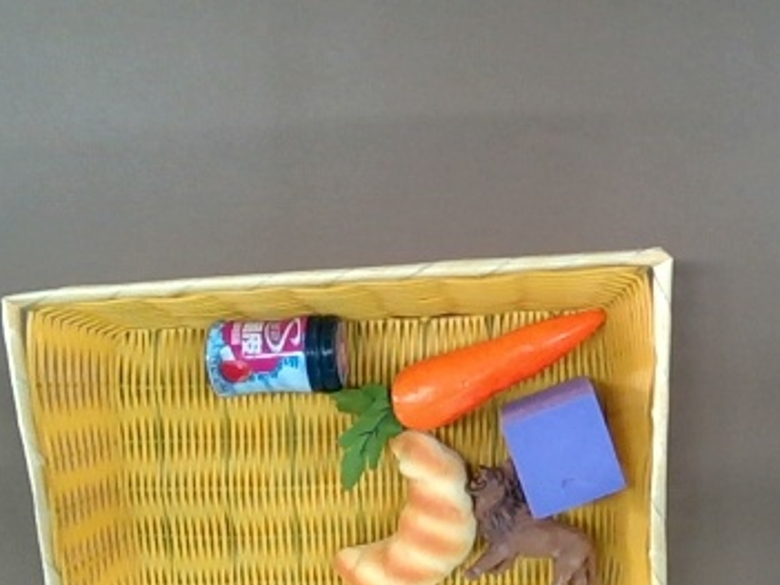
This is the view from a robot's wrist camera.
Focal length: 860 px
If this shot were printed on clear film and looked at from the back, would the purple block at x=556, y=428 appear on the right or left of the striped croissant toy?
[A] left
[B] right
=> A
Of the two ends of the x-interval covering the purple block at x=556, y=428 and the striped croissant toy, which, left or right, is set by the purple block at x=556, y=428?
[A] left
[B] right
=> B
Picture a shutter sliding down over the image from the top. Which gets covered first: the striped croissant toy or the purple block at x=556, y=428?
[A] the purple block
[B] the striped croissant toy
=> A
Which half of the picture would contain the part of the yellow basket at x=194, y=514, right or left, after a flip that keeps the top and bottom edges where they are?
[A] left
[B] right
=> B
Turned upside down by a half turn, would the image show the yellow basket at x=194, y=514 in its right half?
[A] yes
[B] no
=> A
